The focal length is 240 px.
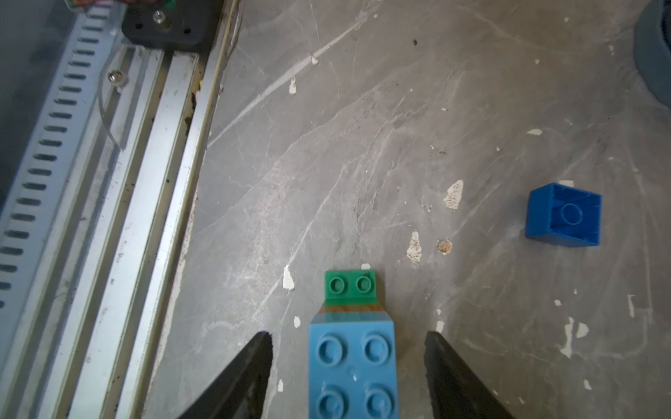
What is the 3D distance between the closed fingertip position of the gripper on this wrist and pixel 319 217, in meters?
0.09

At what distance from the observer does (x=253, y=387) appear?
0.264ft

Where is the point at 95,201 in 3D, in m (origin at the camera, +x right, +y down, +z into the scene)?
(-0.181, -0.006, 0.172)

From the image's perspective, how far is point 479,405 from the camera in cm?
6.1

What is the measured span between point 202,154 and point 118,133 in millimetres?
67

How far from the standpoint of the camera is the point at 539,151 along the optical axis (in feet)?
0.60

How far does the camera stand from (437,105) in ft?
0.62

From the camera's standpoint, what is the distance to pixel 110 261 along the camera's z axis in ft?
0.54

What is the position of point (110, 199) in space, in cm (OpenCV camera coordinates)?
(-17.1, -0.8, 17.2)

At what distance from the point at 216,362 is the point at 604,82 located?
35.6 centimetres

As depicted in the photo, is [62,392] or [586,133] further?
[586,133]

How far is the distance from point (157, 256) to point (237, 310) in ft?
0.22

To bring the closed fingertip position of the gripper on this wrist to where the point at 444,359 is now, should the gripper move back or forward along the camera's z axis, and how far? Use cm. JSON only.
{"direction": "back", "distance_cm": 1.8}

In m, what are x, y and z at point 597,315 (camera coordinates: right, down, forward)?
(0.172, 0.067, 0.160)

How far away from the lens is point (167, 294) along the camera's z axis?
164mm

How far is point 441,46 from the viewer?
0.656 feet

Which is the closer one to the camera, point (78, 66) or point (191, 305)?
point (191, 305)

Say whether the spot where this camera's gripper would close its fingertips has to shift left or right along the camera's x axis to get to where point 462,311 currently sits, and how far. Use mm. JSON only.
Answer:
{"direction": "right", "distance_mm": 80}

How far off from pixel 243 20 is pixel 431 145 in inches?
7.52

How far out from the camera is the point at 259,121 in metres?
0.19

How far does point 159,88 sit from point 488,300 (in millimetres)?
293

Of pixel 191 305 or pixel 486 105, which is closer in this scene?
pixel 191 305

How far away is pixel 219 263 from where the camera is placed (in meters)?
0.17

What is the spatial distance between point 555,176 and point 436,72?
11.8 centimetres

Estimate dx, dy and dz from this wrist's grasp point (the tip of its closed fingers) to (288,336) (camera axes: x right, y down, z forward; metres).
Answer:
(-0.037, 0.028, 0.063)
